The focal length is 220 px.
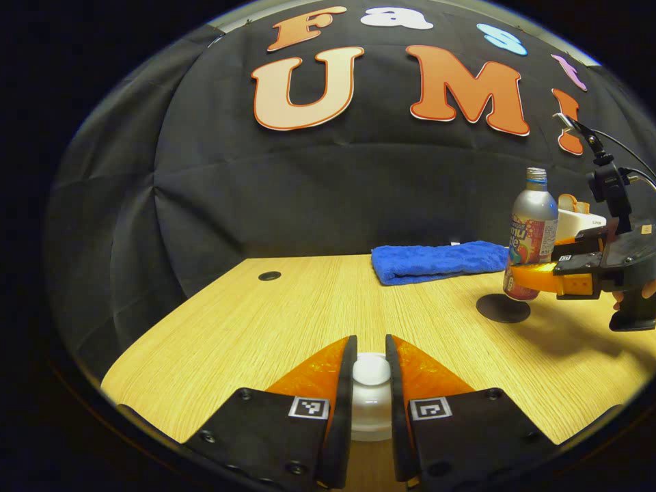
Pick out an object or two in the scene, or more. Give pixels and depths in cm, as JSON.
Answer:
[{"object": "coaster", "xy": [501, 308], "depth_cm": 24.5}]

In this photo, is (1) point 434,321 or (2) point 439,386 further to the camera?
(1) point 434,321

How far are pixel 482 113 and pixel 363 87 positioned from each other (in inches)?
12.57

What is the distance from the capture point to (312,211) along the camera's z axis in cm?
56.3

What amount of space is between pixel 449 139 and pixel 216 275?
80.8 cm

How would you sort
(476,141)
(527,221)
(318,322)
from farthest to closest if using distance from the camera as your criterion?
(476,141) → (318,322) → (527,221)

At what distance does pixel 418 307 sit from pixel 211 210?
1.967 feet

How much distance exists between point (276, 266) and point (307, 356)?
0.365m

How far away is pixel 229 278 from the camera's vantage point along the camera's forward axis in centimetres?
52.1

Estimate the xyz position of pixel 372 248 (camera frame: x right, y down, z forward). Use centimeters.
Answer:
(12.1, 0.7, 58.4)

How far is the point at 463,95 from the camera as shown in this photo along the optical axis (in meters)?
0.346

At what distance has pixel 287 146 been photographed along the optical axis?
50.2 cm

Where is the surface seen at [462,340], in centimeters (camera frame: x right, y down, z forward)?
(15.9, 13.4, 20.8)

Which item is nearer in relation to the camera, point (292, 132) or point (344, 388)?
point (344, 388)

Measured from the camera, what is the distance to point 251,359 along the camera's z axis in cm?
22.8

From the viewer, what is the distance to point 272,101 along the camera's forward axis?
0.455 metres

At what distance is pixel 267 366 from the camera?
0.708ft

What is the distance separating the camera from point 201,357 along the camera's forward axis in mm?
224
